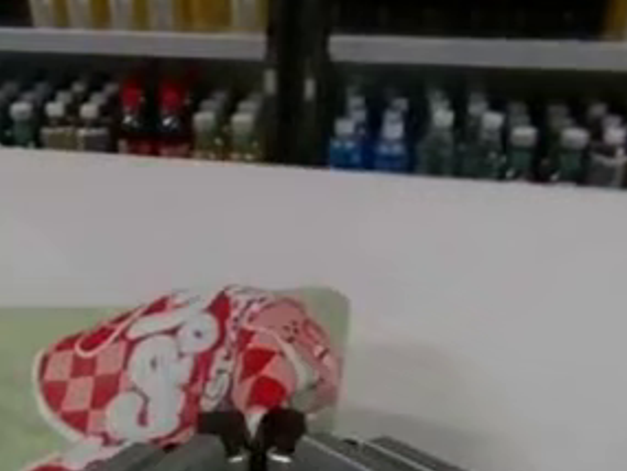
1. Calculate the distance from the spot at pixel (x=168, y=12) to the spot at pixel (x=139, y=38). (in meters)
0.068 m
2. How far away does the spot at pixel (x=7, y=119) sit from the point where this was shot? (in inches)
55.3 in
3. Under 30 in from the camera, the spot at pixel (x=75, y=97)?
nope
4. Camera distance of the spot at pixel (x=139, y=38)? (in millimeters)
1240 mm
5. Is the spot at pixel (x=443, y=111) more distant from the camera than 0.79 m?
yep
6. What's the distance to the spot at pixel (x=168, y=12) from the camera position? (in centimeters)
125.0 cm
